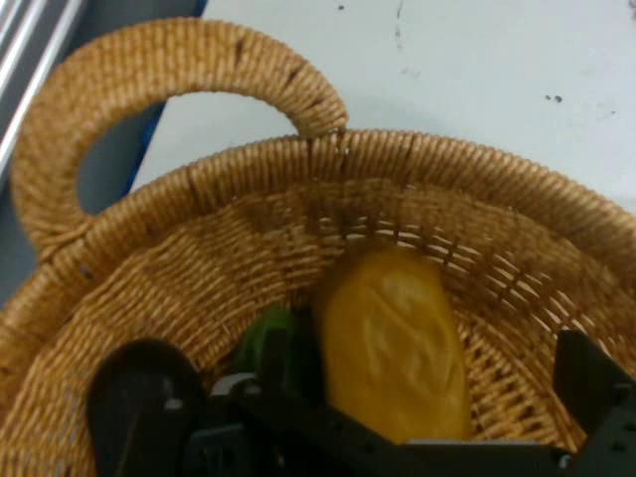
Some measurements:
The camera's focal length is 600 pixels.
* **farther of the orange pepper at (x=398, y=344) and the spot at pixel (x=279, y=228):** the spot at pixel (x=279, y=228)
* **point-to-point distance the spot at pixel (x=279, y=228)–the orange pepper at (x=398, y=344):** 68mm
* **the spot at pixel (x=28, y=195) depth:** 179mm
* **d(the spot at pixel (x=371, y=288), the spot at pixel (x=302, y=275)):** 52mm
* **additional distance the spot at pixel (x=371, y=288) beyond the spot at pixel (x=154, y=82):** 35mm
